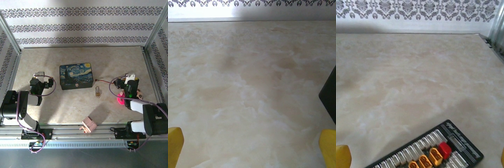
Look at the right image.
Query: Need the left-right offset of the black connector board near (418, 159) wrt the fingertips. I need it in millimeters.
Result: Left: 11mm.
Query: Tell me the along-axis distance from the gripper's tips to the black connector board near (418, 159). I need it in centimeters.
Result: 5.6cm.
